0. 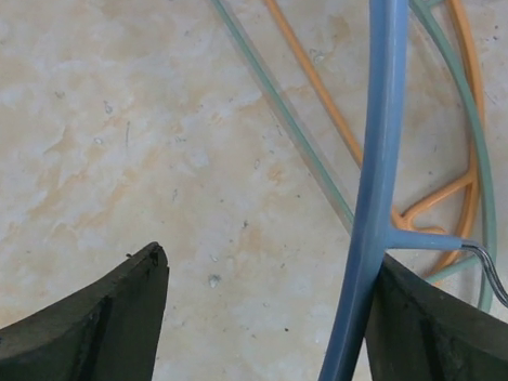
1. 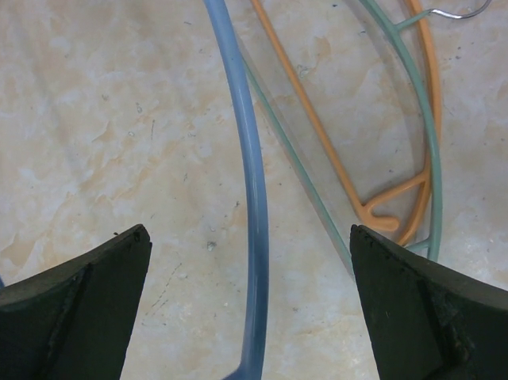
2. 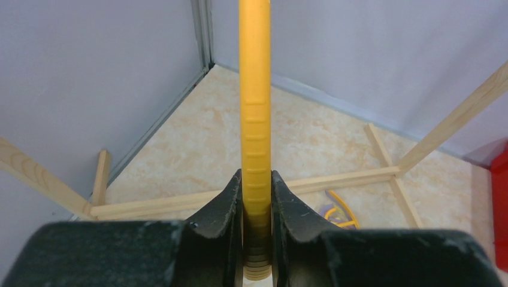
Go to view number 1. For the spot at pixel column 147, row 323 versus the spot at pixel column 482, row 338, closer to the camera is the spot at pixel column 482, row 338.
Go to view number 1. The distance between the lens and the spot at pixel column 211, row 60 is 31.0 cm.
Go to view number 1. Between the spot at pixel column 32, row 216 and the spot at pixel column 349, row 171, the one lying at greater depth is the spot at pixel column 32, row 216.
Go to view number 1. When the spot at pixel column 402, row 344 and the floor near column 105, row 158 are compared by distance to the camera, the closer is the spot at pixel column 402, row 344.
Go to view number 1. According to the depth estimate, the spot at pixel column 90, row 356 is 9.4 cm from the camera.
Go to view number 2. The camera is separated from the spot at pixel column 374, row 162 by 58.0 cm.
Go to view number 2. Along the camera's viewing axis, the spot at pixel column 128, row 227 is 3.4 cm out.
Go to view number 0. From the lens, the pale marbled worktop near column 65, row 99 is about 34.3 cm away.
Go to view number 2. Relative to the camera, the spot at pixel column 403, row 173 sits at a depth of 52.2 cm.
